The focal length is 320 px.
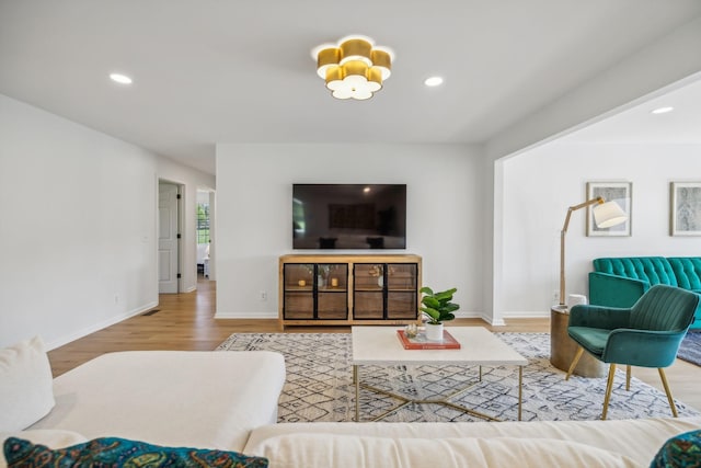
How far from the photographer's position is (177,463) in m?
0.57

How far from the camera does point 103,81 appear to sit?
2479 mm

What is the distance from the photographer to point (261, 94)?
2.72 metres

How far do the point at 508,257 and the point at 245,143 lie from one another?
386cm

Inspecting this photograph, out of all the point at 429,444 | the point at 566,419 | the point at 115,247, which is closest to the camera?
the point at 429,444

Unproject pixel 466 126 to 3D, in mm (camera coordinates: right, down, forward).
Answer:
(1300, -1208, 3582)

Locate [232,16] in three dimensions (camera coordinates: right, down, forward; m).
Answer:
(-0.63, -1.16, 1.70)

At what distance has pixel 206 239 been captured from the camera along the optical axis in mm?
9633

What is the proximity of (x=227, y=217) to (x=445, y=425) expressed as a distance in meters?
3.90

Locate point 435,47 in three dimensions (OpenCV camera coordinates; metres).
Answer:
(0.53, -1.16, 1.98)

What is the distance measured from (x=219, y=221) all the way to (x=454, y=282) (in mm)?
3287

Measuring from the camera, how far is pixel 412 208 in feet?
14.3

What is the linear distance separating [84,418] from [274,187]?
3.41m

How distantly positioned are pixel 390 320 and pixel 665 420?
3.01 m

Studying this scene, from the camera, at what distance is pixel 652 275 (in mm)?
3910

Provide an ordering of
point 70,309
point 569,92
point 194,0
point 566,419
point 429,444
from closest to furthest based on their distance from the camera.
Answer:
point 429,444 < point 194,0 < point 566,419 < point 569,92 < point 70,309

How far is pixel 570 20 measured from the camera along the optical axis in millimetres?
1711

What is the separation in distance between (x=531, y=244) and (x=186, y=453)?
15.1 ft

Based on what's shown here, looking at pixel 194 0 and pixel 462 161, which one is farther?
pixel 462 161

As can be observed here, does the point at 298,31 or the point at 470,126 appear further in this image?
the point at 470,126

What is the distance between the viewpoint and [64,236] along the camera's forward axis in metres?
3.36

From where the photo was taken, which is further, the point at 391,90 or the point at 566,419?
the point at 391,90

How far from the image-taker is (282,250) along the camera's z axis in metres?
4.34
